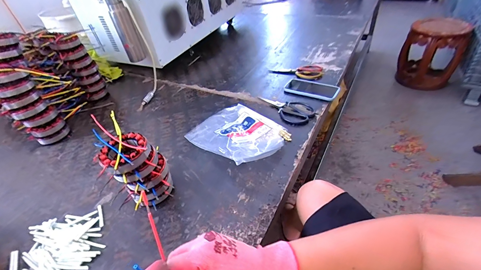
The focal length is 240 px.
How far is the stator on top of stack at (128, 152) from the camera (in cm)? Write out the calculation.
Edge pixels: (102, 167), (141, 135)
Real size across the line of sight ≈ 9.4 cm
Size in pixels = √((141 − 102)² + (167 − 135)²) = 50 px
Depth = focal length × real size / size in pixels = 240 × 9.4 / 50 = 45.1 cm
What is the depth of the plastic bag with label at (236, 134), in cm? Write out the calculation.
Edge pixels: (184, 137), (288, 133)
Real size across the line of sight ≈ 27.7 cm
Size in pixels = √((288 − 184)² + (137 − 133)²) = 104 px
Depth = focal length × real size / size in pixels = 240 × 27.7 / 104 = 63.9 cm
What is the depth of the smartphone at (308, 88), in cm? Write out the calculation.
Edge pixels: (285, 84), (337, 94)
Real size across the line of sight ≈ 17.3 cm
Size in pixels = √((337 − 285)² + (94 − 84)²) = 53 px
Depth = focal length × real size / size in pixels = 240 × 17.3 / 53 = 78.3 cm
